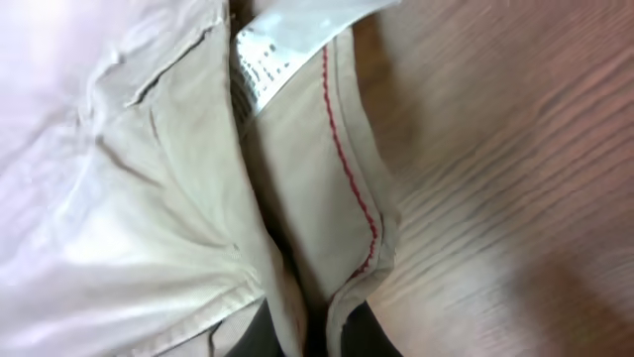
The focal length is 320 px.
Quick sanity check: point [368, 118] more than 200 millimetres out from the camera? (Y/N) Y
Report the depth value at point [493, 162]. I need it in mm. Looks like 235 millimetres.
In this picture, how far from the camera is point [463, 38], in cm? Approximately 22.5 centimetres.
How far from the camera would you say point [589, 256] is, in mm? Estimated at 230 millimetres.
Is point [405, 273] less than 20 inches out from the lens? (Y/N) Y
